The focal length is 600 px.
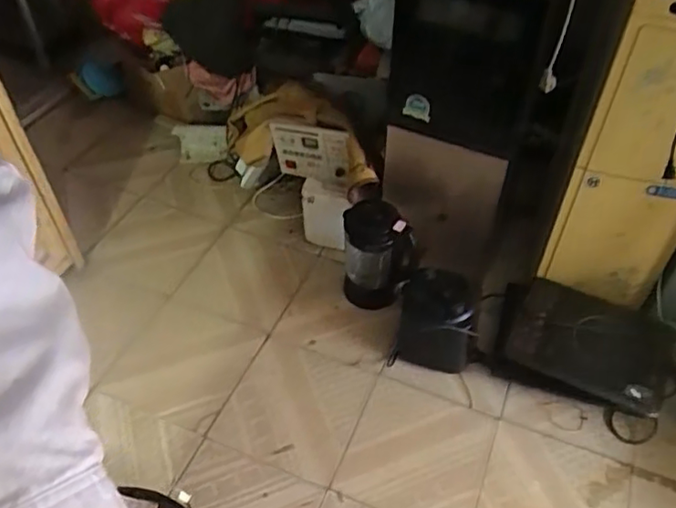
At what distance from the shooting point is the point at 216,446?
4.059 feet

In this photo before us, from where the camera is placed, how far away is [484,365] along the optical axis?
1.310 meters

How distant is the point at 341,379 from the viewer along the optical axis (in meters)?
1.340

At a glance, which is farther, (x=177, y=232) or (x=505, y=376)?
(x=177, y=232)

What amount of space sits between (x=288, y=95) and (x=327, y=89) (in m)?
0.161

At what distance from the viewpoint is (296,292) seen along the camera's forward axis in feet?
4.852

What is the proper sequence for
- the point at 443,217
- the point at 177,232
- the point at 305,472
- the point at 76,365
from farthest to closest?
the point at 177,232
the point at 443,217
the point at 305,472
the point at 76,365

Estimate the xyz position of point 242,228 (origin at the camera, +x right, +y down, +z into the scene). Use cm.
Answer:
(-24.9, -6.6, 158.1)

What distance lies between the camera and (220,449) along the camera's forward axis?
1234 millimetres

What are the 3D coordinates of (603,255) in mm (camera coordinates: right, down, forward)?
(580, 3, 1274)

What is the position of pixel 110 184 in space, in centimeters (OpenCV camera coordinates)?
(-62.8, -19.4, 169.9)

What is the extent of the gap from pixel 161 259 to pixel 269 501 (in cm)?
65.2

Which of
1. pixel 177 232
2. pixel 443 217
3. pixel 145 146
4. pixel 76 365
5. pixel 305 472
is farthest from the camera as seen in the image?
pixel 145 146

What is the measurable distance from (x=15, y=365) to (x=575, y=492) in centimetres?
115.9

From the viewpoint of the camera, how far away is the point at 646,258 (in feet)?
4.137

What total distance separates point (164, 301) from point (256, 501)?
52.4 centimetres

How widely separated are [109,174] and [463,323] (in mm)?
1107

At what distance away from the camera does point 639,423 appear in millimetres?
1257

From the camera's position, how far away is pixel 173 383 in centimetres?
133.5

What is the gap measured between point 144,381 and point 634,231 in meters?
1.098

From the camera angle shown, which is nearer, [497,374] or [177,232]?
[497,374]

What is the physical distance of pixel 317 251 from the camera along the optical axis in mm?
1530

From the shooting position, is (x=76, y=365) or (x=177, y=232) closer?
(x=76, y=365)
